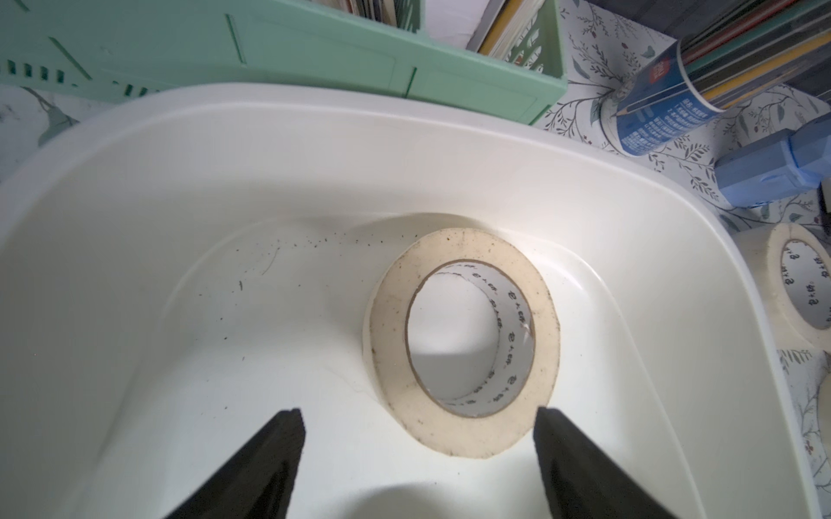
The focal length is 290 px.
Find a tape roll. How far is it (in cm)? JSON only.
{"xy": [471, 426], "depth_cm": 15.3}
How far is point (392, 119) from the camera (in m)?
0.118
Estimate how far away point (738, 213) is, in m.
0.327
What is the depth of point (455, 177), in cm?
15.7
